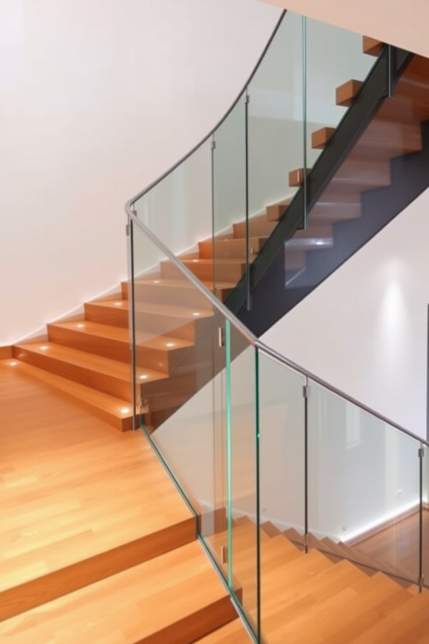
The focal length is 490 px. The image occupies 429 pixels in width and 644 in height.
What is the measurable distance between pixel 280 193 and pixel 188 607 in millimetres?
2525

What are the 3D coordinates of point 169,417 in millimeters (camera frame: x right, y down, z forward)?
(-242, 518, 2664)

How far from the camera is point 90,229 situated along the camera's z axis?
4.75m

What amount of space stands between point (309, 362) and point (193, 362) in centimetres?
238

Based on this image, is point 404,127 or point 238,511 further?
point 404,127

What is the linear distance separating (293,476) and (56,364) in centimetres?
207

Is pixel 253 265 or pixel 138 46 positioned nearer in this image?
pixel 253 265

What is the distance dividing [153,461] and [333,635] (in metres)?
1.16

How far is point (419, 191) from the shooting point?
134 inches

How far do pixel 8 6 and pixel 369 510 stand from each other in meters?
4.83

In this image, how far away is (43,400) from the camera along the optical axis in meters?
3.34

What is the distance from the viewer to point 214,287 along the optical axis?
355 centimetres

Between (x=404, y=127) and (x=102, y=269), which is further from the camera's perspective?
(x=102, y=269)

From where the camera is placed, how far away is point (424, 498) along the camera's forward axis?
3.12m

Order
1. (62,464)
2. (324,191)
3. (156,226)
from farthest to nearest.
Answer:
1. (156,226)
2. (324,191)
3. (62,464)

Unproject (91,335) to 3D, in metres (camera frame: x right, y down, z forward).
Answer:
(-0.97, 0.11, 3.87)

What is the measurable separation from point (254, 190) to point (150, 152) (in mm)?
2021

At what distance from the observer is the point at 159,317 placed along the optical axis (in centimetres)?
290

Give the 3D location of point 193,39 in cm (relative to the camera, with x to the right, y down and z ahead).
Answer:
(-22, -294, 514)

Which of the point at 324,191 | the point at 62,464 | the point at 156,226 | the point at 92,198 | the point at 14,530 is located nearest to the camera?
the point at 14,530

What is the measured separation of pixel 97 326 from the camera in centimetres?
431

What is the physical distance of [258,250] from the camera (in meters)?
3.38

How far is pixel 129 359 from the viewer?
3.49 m
